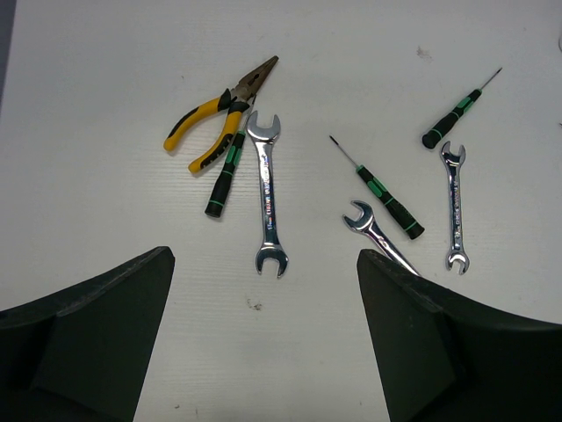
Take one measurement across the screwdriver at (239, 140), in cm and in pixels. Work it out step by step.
Real size ≈ 14.3 cm
Opposite edges: (211, 216), (255, 98)
Size in pixels = √((255 − 211)² + (216 − 98)²) = 126 px
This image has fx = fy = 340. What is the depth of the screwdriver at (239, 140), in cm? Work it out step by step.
Depth = focal length × real size / size in pixels = 340 × 14.3 / 126 = 38.6 cm
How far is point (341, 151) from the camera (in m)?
0.383
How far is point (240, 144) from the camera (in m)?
0.371
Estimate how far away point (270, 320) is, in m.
0.351
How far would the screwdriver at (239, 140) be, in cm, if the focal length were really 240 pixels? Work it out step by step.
Depth = focal length × real size / size in pixels = 240 × 14.3 / 126 = 27.2 cm
